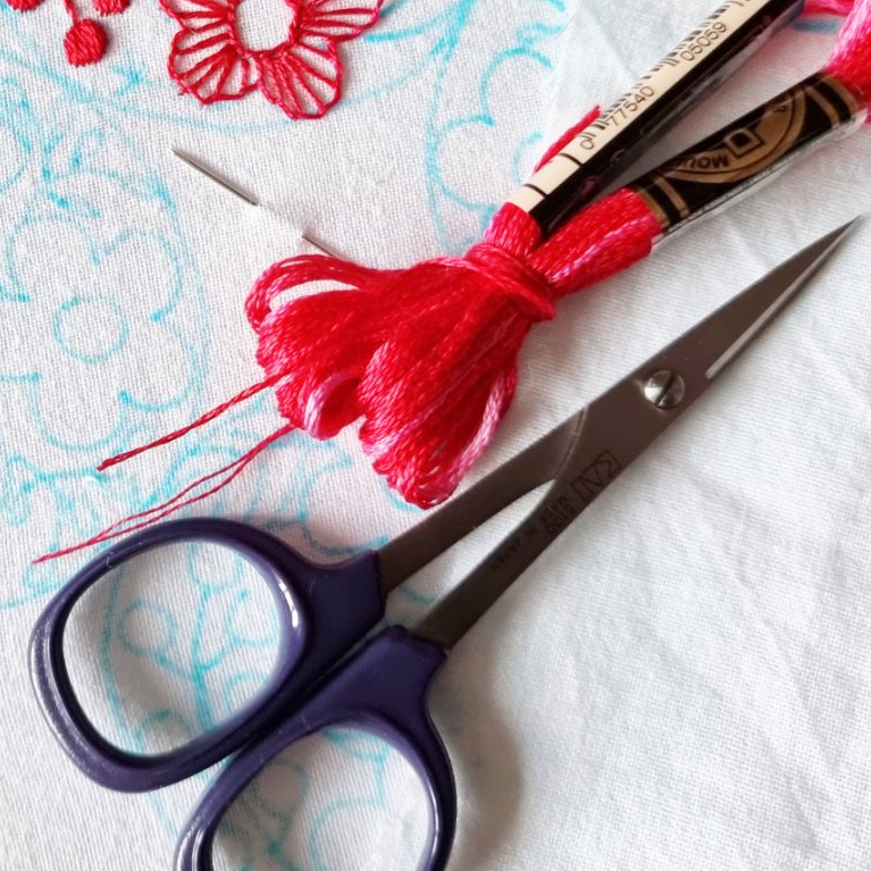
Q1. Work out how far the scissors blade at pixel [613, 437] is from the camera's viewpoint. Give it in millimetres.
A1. 305mm.

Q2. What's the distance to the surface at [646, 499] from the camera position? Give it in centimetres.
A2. 30.6cm.

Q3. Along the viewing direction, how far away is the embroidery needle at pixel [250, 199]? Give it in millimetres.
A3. 319mm.

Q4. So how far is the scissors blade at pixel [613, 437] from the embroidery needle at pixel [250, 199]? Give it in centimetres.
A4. 5.8cm.

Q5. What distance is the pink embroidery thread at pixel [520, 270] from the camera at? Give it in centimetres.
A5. 30.1cm.

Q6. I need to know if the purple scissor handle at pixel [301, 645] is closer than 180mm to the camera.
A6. No.

